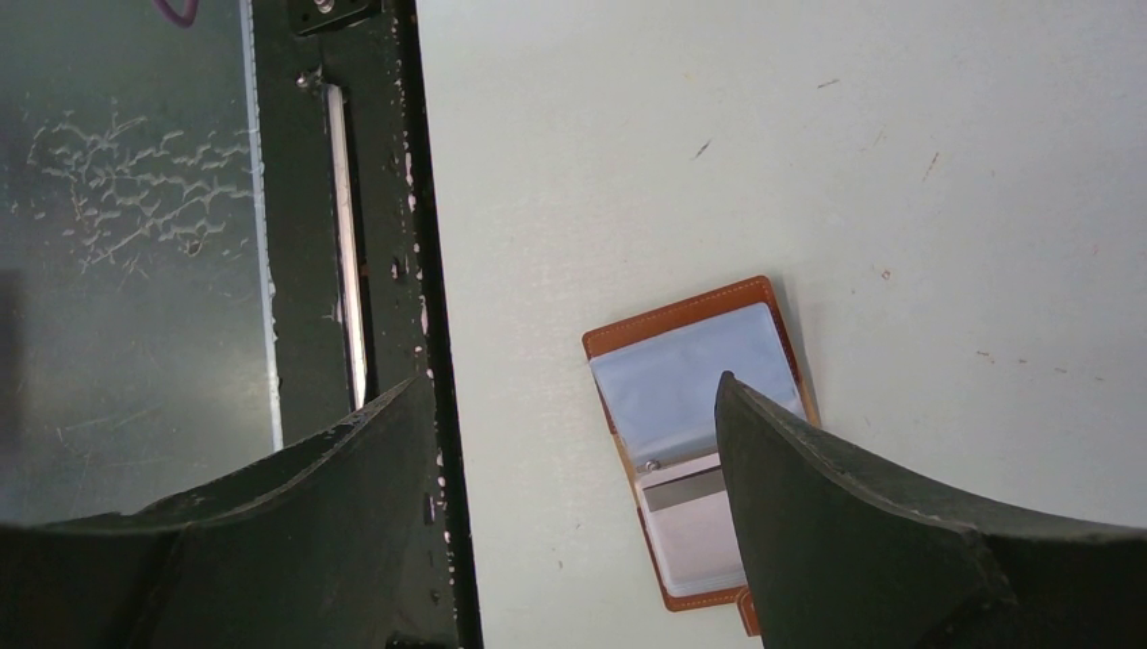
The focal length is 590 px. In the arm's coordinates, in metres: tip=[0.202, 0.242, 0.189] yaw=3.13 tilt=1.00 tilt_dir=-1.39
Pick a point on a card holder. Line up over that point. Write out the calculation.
Card holder: at (659, 409)
Where the gripper would land: (666, 381)
Offset right in the picture ~ -0.004 m
Offset up in the picture ~ -0.015 m
Picture right, in the arm's axes = (cos(yaw), sin(yaw)) = (cos(3.13), sin(3.13)) = (-1.000, 0.012)
Picture up, in the arm's axes = (-sin(yaw), cos(yaw)) = (-0.012, -1.000)
Move = offset right * picture right + offset up * picture up = -0.004 * (-1.000, 0.012) + (-0.015) * (-0.012, -1.000) = (0.004, 0.015) m
New position = tip + move = (0.202, 0.242) + (0.004, 0.015) = (0.206, 0.257) m
Length of the move = sqrt(0.004**2 + 0.015**2) = 0.016 m
Lined up already (within 0.02 m)? 0.016 < 0.02, so yes
